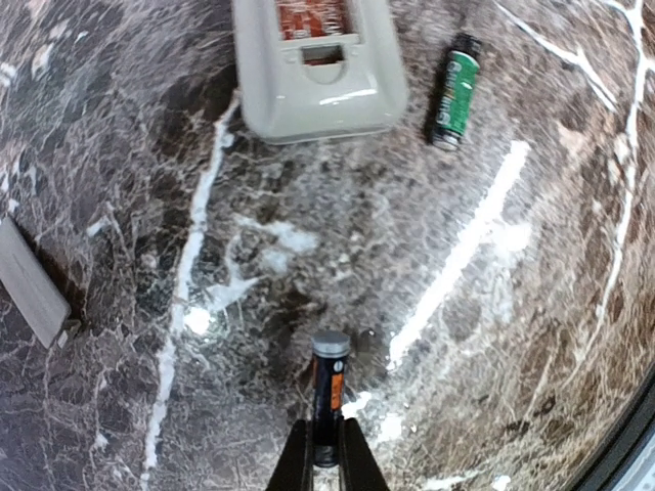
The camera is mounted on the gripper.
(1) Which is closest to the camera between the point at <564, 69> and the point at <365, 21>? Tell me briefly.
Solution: The point at <365, 21>, by the look of it.
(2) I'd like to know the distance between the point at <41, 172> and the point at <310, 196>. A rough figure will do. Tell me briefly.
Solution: approx 11 cm
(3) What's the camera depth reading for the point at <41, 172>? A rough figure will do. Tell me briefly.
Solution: Estimated at 11 cm.
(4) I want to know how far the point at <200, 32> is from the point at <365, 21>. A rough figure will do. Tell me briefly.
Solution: ~6 cm
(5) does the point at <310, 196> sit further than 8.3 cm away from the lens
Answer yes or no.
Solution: yes
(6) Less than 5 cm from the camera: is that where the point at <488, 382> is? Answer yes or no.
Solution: no
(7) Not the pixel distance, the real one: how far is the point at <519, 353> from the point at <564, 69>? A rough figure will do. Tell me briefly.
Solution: Around 12 cm, point to point.
